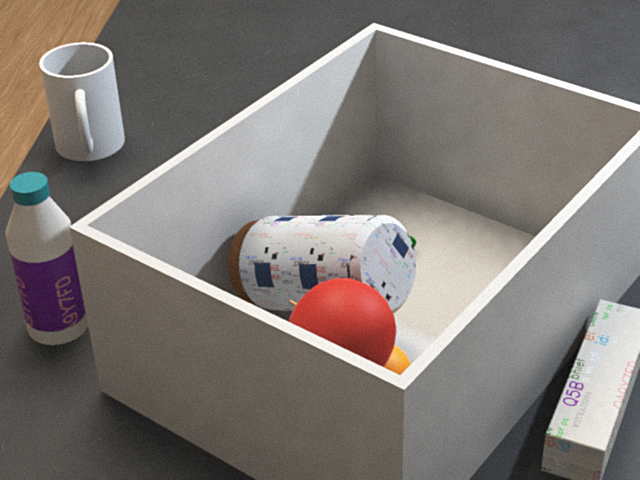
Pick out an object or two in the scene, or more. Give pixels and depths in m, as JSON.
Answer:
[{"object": "bottle", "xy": [44, 263], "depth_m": 0.985}]

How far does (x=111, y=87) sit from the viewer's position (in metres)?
1.246

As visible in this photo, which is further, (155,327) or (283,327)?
(155,327)

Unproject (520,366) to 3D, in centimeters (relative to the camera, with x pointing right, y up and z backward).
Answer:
(15.3, -9.7, -90.8)

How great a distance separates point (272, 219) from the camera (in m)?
1.028

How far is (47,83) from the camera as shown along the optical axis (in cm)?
122.8

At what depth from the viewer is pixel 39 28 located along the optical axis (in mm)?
3274

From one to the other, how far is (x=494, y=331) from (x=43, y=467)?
36.7 centimetres

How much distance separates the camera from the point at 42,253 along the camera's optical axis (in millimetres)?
979

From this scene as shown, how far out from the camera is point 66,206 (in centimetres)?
120.6

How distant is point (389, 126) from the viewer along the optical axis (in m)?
1.184

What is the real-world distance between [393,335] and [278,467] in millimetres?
130

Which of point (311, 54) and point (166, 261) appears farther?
point (311, 54)

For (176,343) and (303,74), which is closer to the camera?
(176,343)

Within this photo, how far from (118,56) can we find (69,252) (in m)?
0.518

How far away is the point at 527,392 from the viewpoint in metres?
0.945

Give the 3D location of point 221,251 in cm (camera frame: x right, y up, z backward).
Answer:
(-8.7, -1.0, -104.8)
